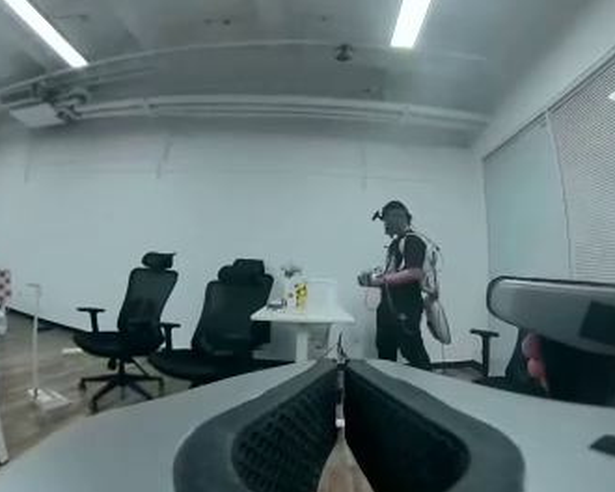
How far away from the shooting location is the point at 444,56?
92.87 inches

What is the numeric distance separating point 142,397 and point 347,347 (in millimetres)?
1904

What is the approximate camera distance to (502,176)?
7.664ft

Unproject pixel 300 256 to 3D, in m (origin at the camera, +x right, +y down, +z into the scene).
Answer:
(-0.070, 0.109, 2.949)

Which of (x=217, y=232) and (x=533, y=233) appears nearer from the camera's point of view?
(x=533, y=233)

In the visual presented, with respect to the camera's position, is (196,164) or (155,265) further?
(196,164)

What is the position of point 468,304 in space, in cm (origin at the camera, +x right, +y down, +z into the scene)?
(170.9, 65.7, 270.0)

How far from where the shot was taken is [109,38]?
2.511 metres

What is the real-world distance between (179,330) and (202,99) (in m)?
2.442

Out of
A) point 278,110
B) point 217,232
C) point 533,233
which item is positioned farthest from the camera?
point 217,232

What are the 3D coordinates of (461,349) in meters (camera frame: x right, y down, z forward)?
(1.605, 1.132, 2.650)

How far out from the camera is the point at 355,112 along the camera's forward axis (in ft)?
8.601

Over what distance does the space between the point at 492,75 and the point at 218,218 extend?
3413 millimetres

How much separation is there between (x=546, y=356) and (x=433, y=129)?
11.621 feet

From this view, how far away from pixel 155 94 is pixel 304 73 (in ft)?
6.585

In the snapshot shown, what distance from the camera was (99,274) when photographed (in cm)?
299.9

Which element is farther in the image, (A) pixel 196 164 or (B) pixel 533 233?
(A) pixel 196 164

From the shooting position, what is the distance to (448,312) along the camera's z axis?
2716 millimetres

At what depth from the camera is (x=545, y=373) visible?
14.1 cm

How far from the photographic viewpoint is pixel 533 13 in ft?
4.964

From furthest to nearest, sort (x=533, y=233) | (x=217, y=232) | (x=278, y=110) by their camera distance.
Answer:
(x=217, y=232), (x=278, y=110), (x=533, y=233)

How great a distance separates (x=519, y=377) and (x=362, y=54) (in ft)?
10.463

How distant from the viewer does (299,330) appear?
1.702m
